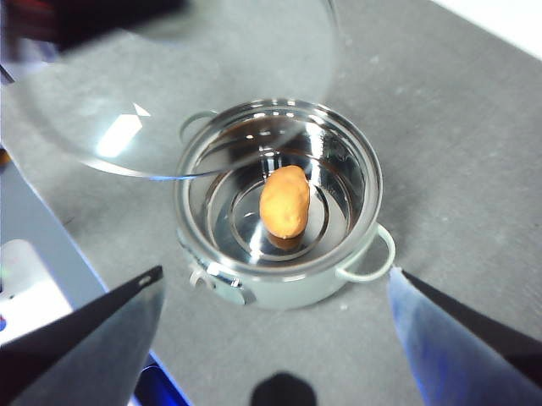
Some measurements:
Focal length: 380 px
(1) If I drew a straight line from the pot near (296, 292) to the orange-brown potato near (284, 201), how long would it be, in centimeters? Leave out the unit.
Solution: 10.6
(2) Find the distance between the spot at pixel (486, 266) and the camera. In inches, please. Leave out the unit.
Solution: 20.0
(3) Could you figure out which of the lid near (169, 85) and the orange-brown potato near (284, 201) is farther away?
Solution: lid
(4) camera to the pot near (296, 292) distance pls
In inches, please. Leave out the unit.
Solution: 16.2
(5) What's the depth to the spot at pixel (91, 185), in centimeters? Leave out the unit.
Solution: 60.1
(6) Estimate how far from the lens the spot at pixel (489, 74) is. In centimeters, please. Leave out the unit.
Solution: 66.0
